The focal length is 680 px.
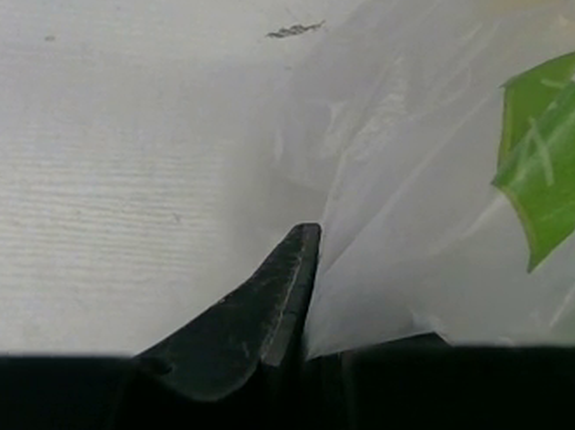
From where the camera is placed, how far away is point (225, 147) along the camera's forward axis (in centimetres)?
29.7

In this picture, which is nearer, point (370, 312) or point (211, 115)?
point (370, 312)

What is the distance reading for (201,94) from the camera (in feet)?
0.98

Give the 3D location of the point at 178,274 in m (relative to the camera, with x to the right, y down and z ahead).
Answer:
(-0.043, 0.024, 0.284)

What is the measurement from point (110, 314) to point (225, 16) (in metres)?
0.14

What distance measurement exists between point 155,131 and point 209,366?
223mm

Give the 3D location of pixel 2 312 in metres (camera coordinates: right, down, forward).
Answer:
(-0.105, 0.036, 0.266)

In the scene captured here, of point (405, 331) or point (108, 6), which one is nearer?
point (405, 331)

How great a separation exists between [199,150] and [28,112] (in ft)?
0.23

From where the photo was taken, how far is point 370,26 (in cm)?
31.9

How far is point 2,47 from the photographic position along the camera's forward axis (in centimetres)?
28.1

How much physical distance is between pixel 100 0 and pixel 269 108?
0.281 ft

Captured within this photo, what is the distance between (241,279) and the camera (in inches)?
11.40

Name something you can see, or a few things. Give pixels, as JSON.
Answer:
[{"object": "bag", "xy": [427, 120]}]

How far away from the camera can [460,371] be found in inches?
1.33

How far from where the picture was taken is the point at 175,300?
28.2 cm

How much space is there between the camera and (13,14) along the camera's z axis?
284mm

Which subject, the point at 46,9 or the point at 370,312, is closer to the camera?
the point at 370,312
